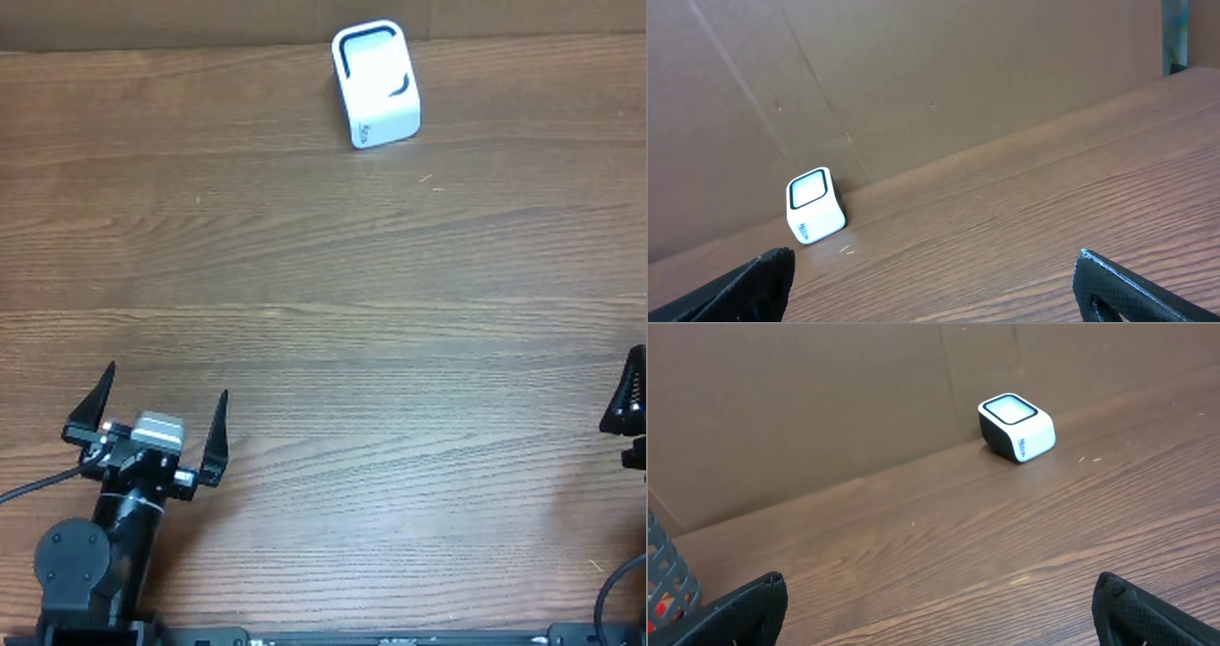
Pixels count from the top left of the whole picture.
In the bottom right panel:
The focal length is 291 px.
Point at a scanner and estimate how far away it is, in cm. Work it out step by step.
Pixel: (1016, 428)
Opposite edges: (986, 441), (1045, 411)
Apparent span = √((1045 − 986)² + (441 − 411)²) = 66 px
Physical span ≈ 11.7 cm
Distance = focal length × physical span ÷ apparent span = 291 × 11.7 ÷ 66 = 51.6 cm
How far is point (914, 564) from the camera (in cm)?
35.8
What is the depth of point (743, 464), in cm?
58.8
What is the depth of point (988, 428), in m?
0.532
